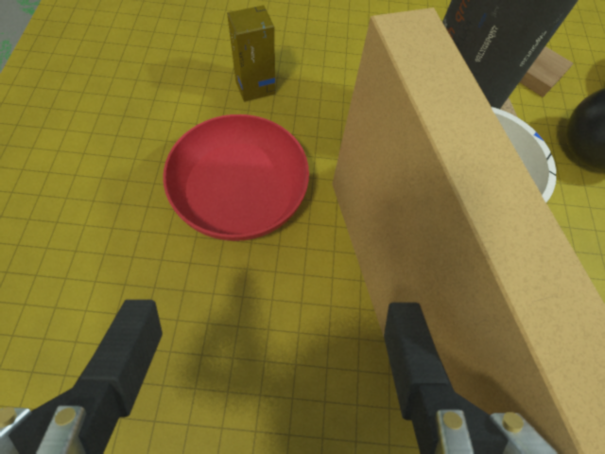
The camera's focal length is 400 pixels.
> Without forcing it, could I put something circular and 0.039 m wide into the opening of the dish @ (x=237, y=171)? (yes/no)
Yes
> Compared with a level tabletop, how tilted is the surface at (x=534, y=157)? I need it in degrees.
89 deg
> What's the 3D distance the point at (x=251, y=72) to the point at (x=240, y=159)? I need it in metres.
0.061 m
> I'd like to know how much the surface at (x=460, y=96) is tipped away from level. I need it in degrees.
0 deg
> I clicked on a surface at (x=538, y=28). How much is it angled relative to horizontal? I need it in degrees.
90 deg
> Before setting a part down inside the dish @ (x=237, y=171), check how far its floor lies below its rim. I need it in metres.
0.019 m
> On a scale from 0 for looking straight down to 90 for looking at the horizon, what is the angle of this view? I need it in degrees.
25 deg
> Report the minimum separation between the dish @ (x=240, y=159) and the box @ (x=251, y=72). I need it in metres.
0.032 m
